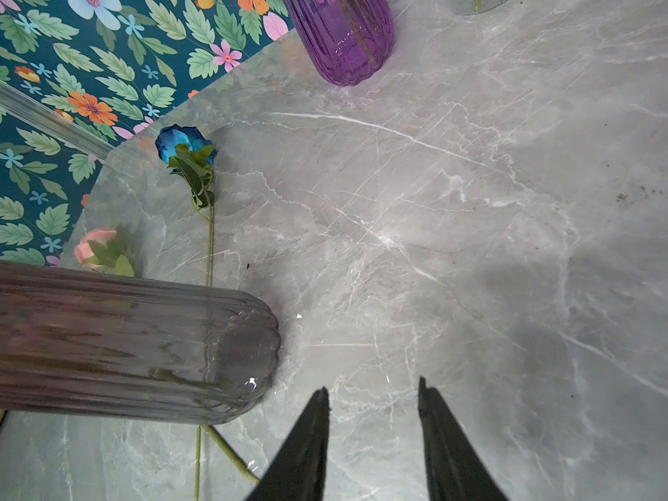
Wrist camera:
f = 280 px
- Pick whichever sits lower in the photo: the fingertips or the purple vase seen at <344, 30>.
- The fingertips.
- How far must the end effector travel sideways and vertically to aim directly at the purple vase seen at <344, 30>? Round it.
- Left by 3 cm, then up by 14 cm.
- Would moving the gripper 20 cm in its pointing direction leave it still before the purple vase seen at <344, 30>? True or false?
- True.
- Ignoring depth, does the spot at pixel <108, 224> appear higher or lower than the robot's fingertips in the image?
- Higher.
